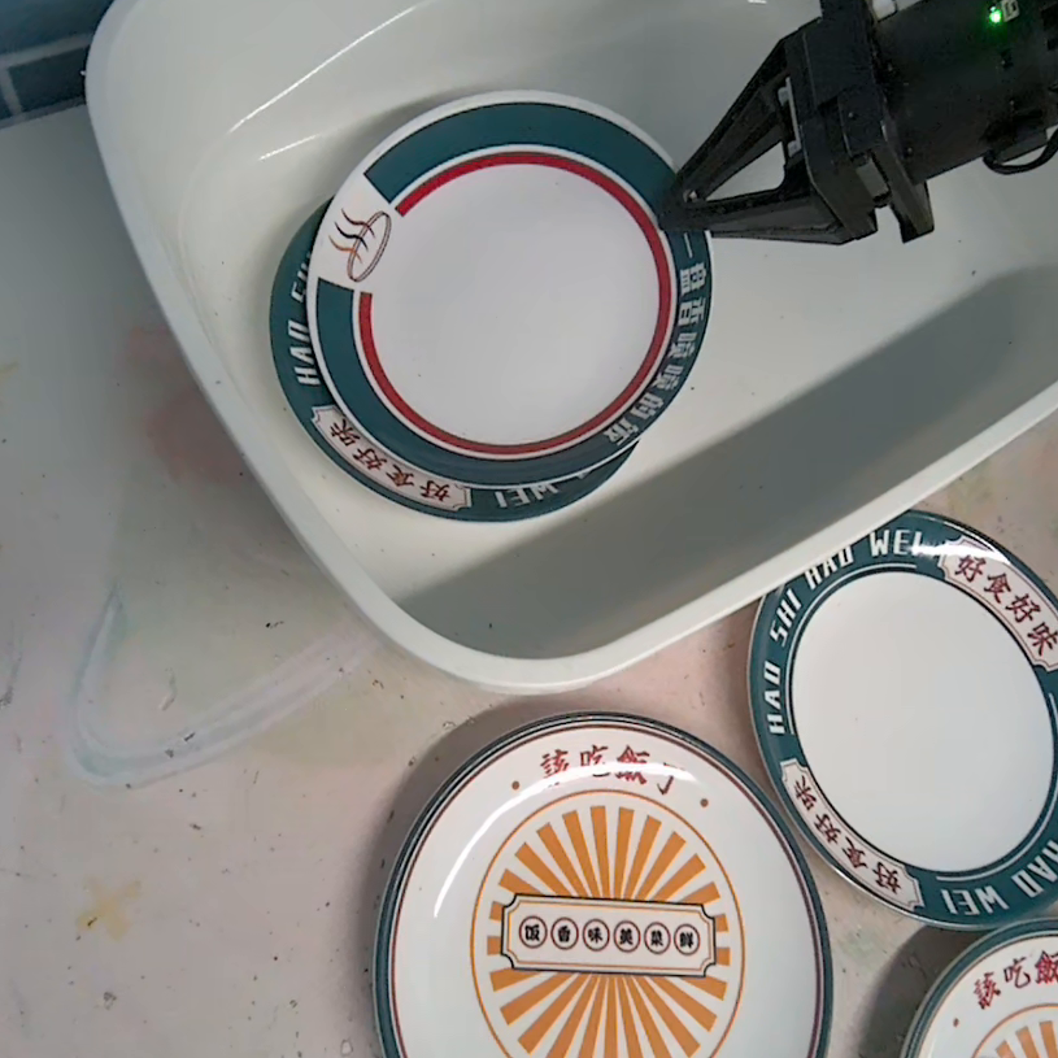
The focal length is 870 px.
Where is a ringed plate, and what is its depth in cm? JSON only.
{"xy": [508, 292], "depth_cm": 40.5}
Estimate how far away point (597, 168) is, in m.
0.407
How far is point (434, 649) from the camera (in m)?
0.285
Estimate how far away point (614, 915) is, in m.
0.352
